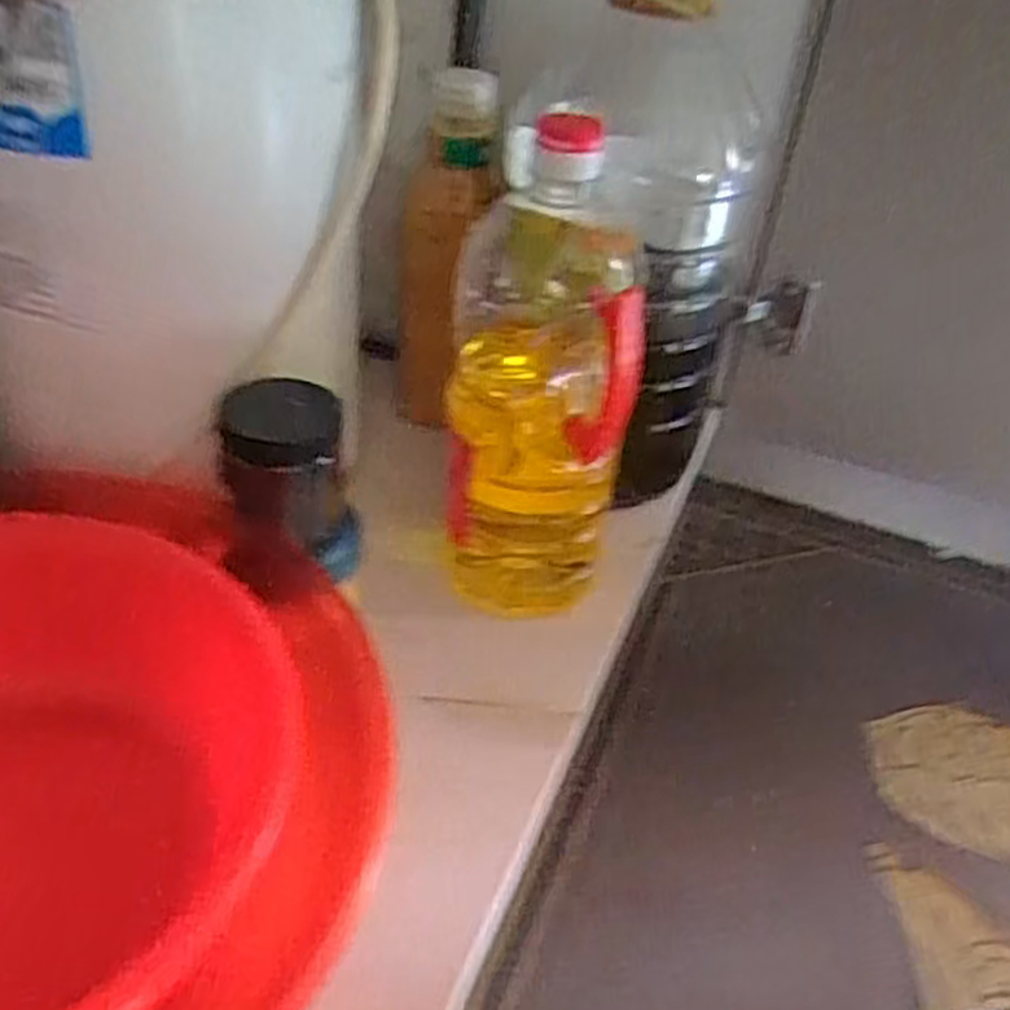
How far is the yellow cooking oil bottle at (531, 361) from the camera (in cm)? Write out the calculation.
Edge pixels: (570, 109), (522, 616)
True size ~ 28.7 cm
Apparent size = sqrt((570 - 522)**2 + (616 - 109)**2) = 509 px
Focal length ~ 1000 px
Distance from the camera = focal length * true size / apparent size = 1000 * 28.7 / 509 = 56.4 cm
